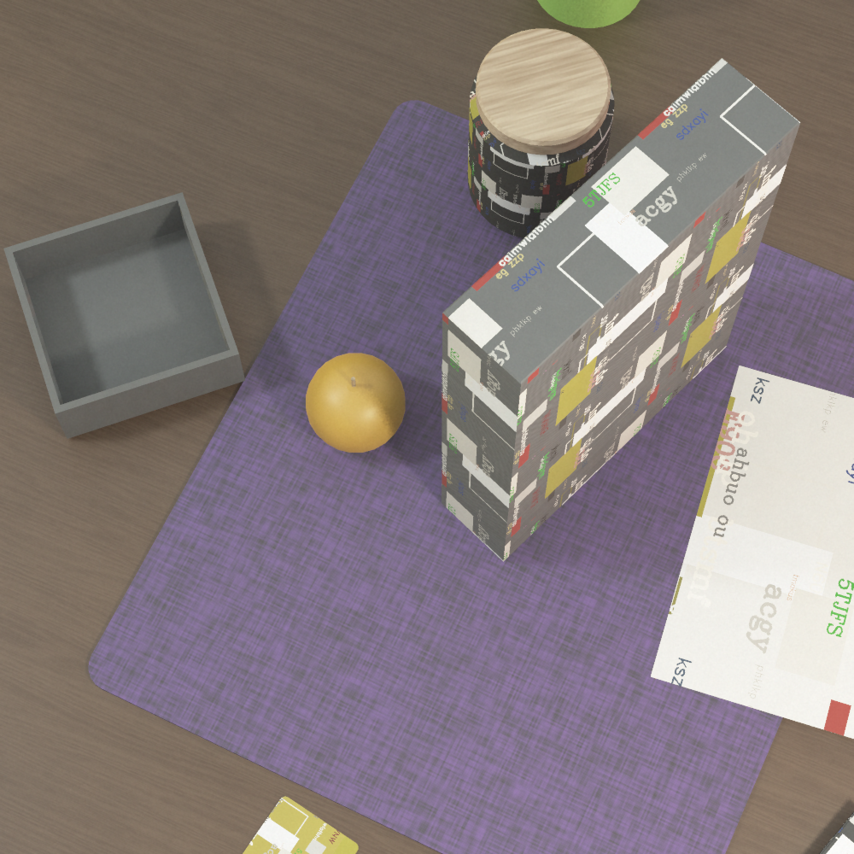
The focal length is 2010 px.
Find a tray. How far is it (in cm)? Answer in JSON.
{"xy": [124, 315], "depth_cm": 127.3}
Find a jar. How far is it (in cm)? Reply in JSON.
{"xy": [536, 126], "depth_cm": 118.4}
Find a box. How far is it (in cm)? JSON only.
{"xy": [606, 307], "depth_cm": 97.3}
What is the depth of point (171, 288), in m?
1.28
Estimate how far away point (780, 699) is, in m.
1.18
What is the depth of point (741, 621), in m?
1.20
